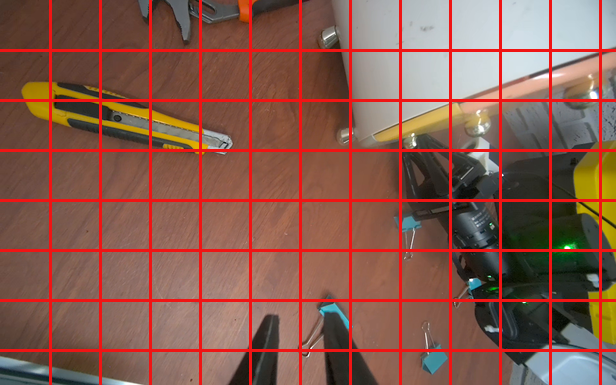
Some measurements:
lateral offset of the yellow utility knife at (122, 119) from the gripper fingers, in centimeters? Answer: About 16.6 centimeters left.
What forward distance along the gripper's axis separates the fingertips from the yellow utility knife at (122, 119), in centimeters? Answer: Looks like 14.5 centimeters.
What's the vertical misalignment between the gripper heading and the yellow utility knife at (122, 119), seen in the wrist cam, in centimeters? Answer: Nudge it 5.9 centimeters up.
